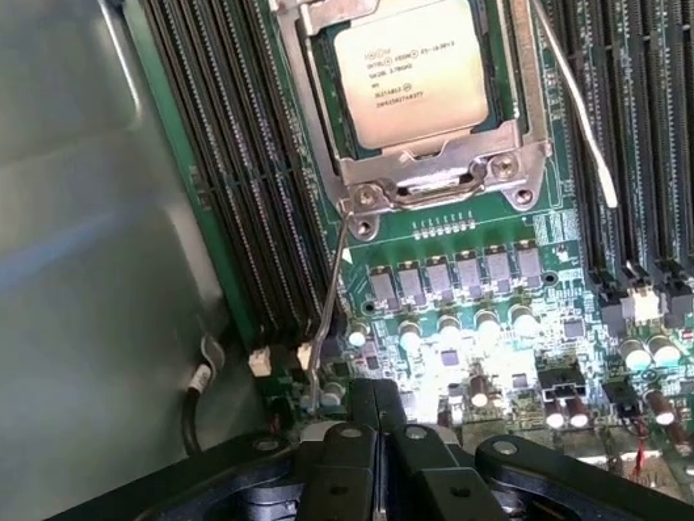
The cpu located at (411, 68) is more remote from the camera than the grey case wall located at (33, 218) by 3.1 centimeters.
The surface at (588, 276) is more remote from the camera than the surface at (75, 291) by 3.8 centimeters.
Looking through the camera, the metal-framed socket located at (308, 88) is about 17.1 centimeters away.
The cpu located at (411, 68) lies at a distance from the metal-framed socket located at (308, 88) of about 3.5 centimeters.
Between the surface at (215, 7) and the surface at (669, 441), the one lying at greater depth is the surface at (669, 441).
